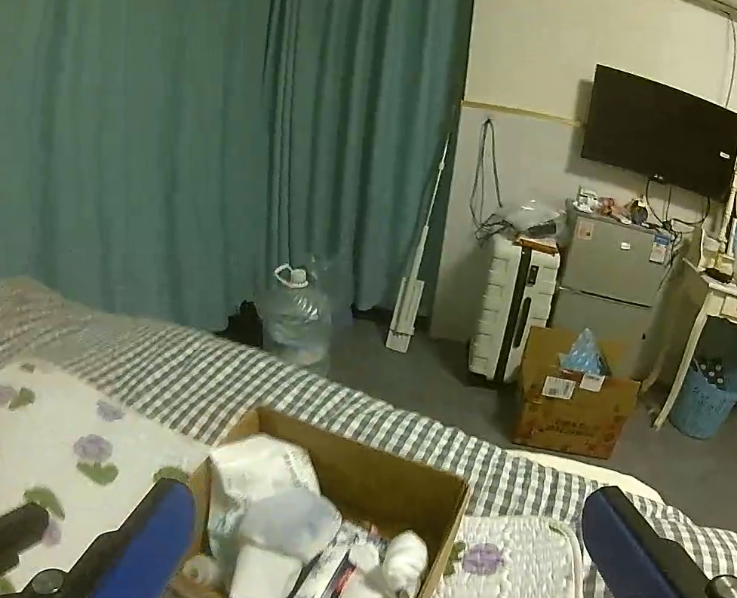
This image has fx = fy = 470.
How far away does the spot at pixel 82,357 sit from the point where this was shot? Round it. 0.6 meters.
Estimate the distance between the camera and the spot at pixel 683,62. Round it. 1.5 meters.
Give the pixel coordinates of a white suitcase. 511,310
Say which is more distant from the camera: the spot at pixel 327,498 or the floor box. The floor box.
